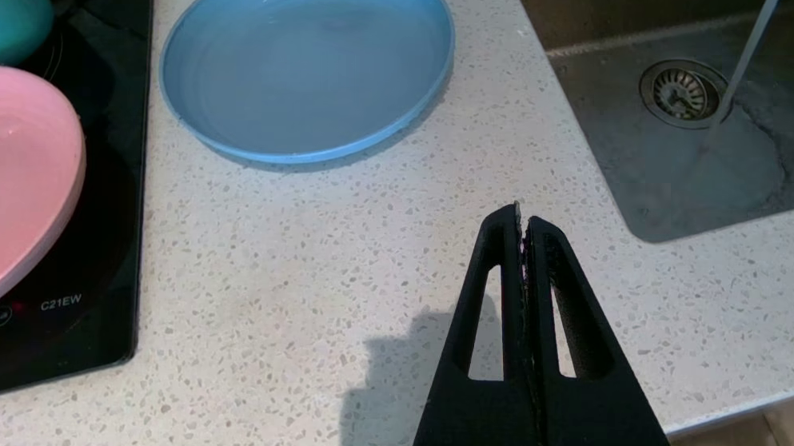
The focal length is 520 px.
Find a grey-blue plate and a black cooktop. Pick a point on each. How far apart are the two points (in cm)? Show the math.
Grey-blue plate: pixel (308, 53), depth ≈ 37.7 cm
Black cooktop: pixel (55, 331), depth ≈ 28.5 cm
Difference in the image plane ≈ 22.2 cm
Depth difference = 37.7 − 28.5 = 9.2 cm
Total distance = √(difference in the image plane² + depth difference²) = √(22.2² + 9.2²) = 24.0 cm
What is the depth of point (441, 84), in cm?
34.4
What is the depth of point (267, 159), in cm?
31.8
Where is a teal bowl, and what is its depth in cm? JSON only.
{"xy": [2, 3], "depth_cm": 33.4}
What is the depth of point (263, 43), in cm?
38.1
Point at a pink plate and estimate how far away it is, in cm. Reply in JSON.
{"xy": [20, 151], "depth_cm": 32.0}
